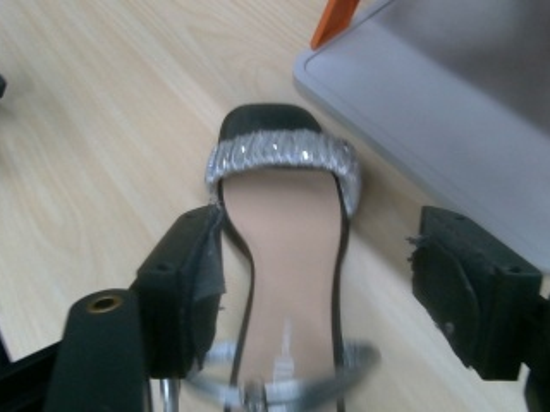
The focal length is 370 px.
estimated depth of the spot at column 545, row 333 (centimeters): 6
the spot at column 418, row 206 camera depth (centimeters): 25
viewer distance to the spot at column 219, row 48 (centimeters): 33
estimated depth of the spot at column 526, row 210 (centimeters): 23
spatial distance the spot at column 545, row 333 to the spot at column 418, row 206 (centimeters): 19
Euclidean distance the spot at column 392, row 218 to the spot at column 341, row 79 (centimeters): 12
